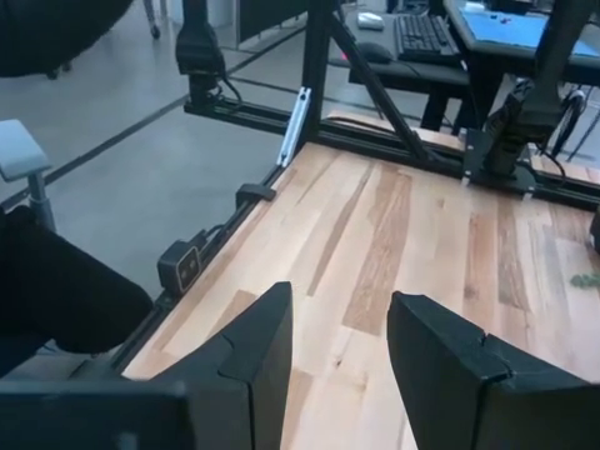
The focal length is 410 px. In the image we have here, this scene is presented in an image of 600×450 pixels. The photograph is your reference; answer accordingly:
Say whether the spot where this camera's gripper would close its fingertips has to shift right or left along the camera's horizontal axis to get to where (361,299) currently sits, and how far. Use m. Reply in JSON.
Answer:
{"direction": "right", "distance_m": 0.066}

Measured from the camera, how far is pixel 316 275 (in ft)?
1.735

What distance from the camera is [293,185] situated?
68.8 cm

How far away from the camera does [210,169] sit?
2303 millimetres

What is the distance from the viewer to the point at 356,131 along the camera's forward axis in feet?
2.724

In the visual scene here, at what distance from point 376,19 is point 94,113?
216.0cm

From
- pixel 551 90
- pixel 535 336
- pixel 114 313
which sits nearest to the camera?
pixel 535 336

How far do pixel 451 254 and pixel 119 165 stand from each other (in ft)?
6.905

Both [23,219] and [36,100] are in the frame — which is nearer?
[23,219]

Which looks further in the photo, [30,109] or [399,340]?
[30,109]

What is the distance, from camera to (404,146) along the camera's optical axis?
0.787m

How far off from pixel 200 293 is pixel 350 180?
347mm

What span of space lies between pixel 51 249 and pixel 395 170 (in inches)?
28.49

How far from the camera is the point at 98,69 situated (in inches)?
132.78

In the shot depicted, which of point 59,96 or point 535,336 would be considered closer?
point 535,336

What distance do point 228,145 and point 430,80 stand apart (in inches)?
67.00

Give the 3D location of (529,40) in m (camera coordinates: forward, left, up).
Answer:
(1.012, -0.577, 0.464)

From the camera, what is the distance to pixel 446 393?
0.071 m

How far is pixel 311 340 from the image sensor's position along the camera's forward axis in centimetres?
45.1

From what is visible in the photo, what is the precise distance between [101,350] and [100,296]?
11.7cm

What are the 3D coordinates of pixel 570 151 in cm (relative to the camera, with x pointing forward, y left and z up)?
(286.1, -192.9, 52.0)

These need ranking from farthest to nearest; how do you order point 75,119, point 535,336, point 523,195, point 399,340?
point 75,119 > point 523,195 > point 535,336 > point 399,340

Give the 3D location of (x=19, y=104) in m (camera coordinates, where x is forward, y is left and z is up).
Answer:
(2.744, 1.907, 0.820)

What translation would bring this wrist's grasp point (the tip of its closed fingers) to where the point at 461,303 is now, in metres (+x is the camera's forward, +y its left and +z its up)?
(0.403, -0.194, -0.080)

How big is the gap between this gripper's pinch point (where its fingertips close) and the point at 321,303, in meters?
0.393

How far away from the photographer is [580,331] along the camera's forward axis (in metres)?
0.489

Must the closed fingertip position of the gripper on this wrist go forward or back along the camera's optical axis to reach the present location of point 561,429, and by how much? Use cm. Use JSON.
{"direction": "back", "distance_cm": 6.5}
